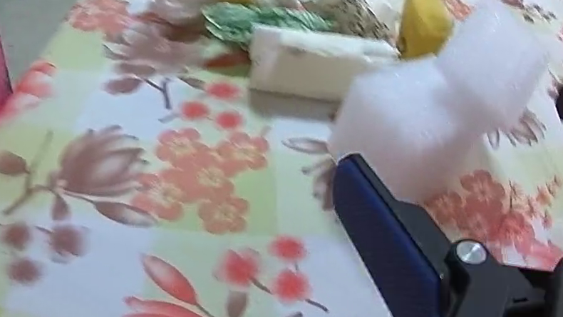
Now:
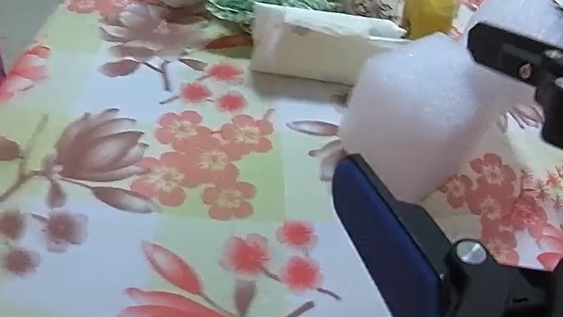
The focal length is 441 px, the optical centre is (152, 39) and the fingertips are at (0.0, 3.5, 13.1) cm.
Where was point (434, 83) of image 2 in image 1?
[421, 103]
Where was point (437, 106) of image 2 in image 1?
[424, 129]
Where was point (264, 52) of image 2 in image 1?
[261, 72]
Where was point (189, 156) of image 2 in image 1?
[187, 172]
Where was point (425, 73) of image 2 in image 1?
[411, 94]
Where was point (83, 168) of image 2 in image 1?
[86, 183]
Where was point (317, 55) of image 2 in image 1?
[312, 75]
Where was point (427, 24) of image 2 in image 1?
[421, 43]
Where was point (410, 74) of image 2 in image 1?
[397, 94]
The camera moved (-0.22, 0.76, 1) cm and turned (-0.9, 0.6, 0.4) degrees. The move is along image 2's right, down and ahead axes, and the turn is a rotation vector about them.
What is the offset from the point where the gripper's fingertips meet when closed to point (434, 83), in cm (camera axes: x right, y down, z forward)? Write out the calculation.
Match in image 1: (421, 103)
Lens distortion: too large to triangulate
Estimated depth: about 15.7 cm
Right of the camera: about 11.8 cm
Down from the camera: about 1.9 cm
Offset = (right, down, depth) - fingertips = (11.8, 1.9, 15.7) - (0.0, 3.5, 13.1) = (11.8, -1.6, 2.6) cm
Is that point where the fingertips would close? no
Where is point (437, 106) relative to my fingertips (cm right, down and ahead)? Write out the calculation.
Match in image 1: (424, 129)
Lens distortion: too large to triangulate
Estimated depth: about 15.1 cm
Right of the camera: about 11.7 cm
Down from the camera: about 2.8 cm
Offset = (right, down, depth) - fingertips = (11.7, 2.8, 15.1) - (0.0, 3.5, 13.1) = (11.7, -0.7, 2.0) cm
Is that point where the fingertips would close? no
